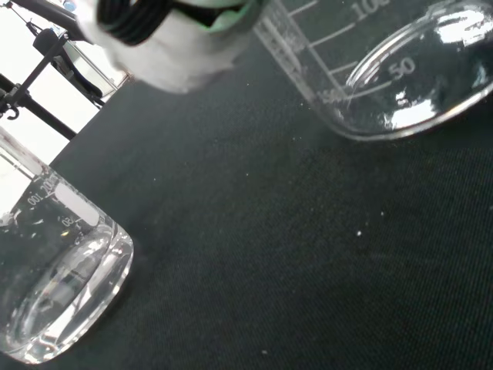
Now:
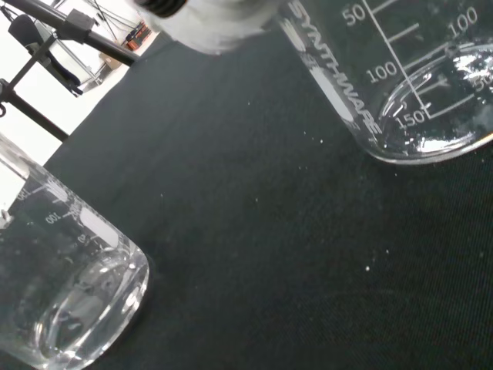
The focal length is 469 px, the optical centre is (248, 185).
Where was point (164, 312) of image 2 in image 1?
[143, 294]
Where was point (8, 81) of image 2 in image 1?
[21, 83]
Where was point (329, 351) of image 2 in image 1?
[311, 324]
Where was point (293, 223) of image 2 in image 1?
[282, 194]
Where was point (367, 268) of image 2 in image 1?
[359, 233]
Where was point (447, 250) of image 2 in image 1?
[450, 206]
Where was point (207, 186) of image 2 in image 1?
[199, 167]
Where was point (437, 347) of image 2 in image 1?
[435, 313]
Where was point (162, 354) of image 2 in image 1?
[136, 338]
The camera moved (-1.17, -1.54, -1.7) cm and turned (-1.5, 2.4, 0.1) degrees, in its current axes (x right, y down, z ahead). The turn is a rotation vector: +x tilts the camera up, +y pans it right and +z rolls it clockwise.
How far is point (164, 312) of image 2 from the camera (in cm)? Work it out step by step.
In image 1: (143, 294)
Lens distortion: small
With the camera's turn undone = (143, 294) rotated by (1.5, -2.4, -0.1) degrees = (123, 282)
Shift in x = 123 - 164 = -41 px
Pixels from centre = 123 - 248 = -125 px
Depth = (focal length * move right - pixels from centre * move ahead) / shift = (469 * (-1.17) - (-125) * (-1.7)) / (-41) = (-548.73 - 212.5) / (-41) = -761.23 / (-41) = 18.6 cm
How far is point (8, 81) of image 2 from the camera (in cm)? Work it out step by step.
In image 1: (21, 83)
Lens distortion: small
With the camera's turn undone = (21, 83) rotated by (1.5, -2.4, -0.1) degrees = (-5, 68)
Shift in x = -5 - 8 = -13 px
Pixels from centre = -5 - 248 = -253 px
Depth = (focal length * move right - pixels from centre * move ahead) / shift = (469 * (-1.17) - (-253) * (-1.7)) / (-13) = (-548.73 - 430.1) / (-13) = -978.83 / (-13) = 75.3 cm
